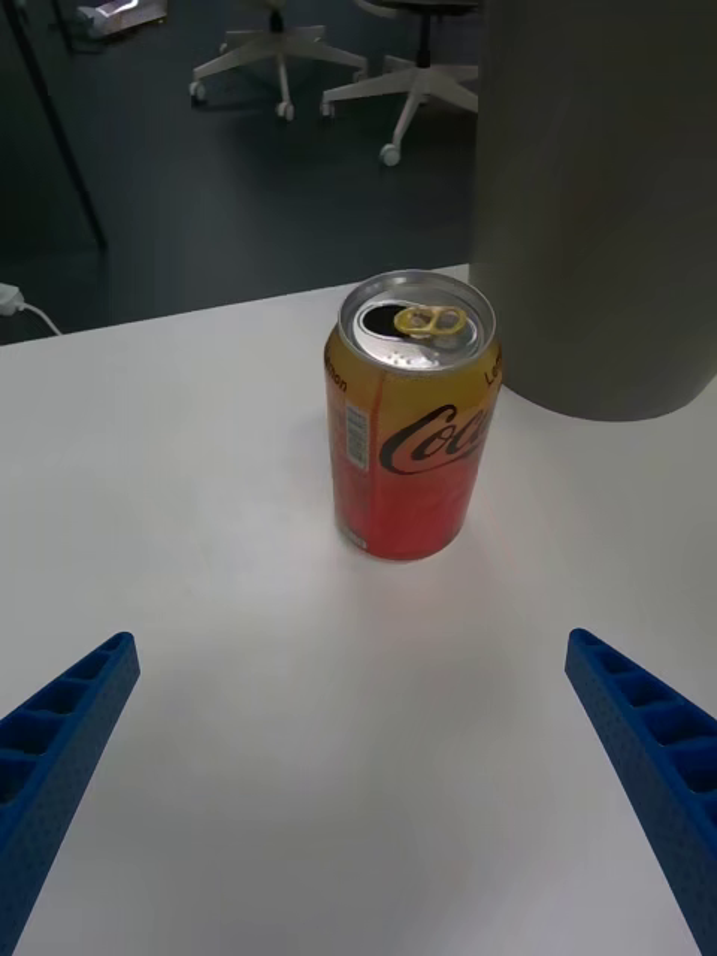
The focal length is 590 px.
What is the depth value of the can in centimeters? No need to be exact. It's about 20 cm away.
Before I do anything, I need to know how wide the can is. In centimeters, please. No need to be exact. I'd put it at 6 cm.
